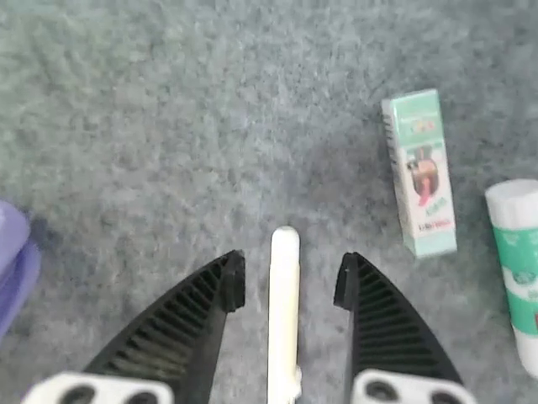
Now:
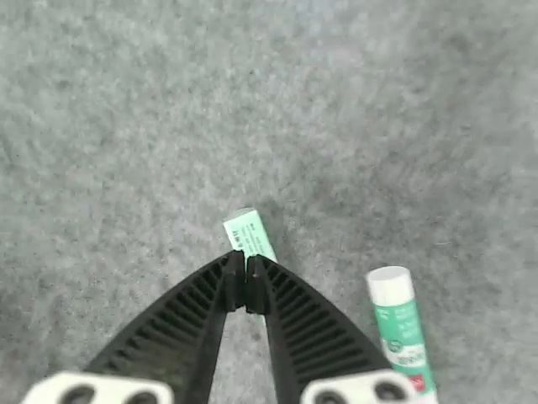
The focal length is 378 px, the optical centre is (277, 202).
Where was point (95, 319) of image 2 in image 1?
[165, 258]
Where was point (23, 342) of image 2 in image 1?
[91, 284]
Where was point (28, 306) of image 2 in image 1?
[92, 247]
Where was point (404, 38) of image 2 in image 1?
out of view
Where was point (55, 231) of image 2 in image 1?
[110, 158]
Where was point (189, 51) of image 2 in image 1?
out of view
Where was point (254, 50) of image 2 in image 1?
out of view
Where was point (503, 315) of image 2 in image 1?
out of view
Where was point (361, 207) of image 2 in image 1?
[477, 106]
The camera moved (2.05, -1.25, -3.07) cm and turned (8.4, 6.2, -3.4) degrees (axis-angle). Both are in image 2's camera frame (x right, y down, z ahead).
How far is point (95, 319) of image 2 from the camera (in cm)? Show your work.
Same point in image 1: (165, 258)
Lens distortion: small
With the camera's turn undone = (165, 258) rotated by (-8.4, -6.2, 3.4) degrees = (109, 311)
Shift in x = 109 - 95 = 14 px
Pixels from centre = 109 - 277 = -168 px
Depth = (focal length * move right - pixels from centre * move ahead) / shift = (378 * 2.05 - (-168) * (-3.07)) / 14 = (774.9 - 515.76) / 14 = 259.14 / 14 = 18.5 cm
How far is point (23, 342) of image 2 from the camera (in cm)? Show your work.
Same point in image 1: (91, 284)
Lens distortion: small
With the camera's turn undone = (91, 284) rotated by (-8.4, -6.2, 3.4) degrees = (20, 338)
Shift in y = 338 - 342 = -4 px, too small to triangulate
Depth by eye ≈ 17.5 cm
